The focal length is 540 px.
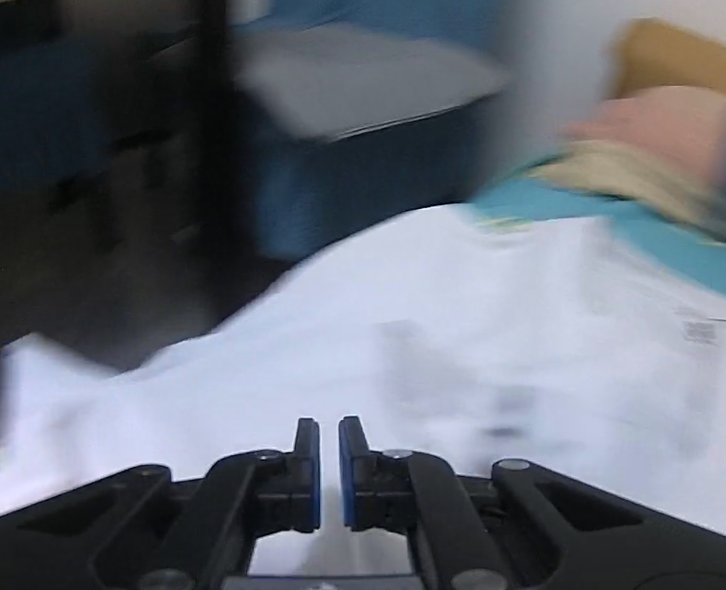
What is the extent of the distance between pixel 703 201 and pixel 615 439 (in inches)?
12.82

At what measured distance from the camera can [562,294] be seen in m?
0.298

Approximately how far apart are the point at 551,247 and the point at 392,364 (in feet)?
0.479

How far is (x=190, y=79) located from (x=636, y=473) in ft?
2.013

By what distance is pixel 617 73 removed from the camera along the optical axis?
0.711 m

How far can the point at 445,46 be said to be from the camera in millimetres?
790

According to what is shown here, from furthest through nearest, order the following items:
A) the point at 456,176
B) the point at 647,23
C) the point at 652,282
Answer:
the point at 456,176 > the point at 647,23 > the point at 652,282

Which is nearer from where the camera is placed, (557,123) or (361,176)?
(361,176)

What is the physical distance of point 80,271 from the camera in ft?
3.132

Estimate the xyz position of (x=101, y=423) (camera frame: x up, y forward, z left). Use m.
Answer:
(-0.054, 0.202, 0.110)

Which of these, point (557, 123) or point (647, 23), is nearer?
point (647, 23)

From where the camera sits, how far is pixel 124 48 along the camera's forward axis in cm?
105.4

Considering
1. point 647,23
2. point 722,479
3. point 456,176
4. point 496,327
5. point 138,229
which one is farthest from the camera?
point 138,229

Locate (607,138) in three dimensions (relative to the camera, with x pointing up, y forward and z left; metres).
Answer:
(0.153, 0.472, -0.241)

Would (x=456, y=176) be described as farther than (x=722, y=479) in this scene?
Yes

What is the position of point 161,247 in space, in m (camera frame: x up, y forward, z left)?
(0.099, 1.051, 0.415)

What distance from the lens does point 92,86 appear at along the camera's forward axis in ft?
2.625

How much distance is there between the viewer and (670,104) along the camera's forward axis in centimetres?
47.1

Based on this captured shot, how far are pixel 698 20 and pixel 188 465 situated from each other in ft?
3.162

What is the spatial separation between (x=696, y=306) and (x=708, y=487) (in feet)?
0.515

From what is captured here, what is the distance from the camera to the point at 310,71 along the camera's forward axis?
626mm

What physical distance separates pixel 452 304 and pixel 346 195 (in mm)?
497

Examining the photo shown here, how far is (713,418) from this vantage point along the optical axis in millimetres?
228
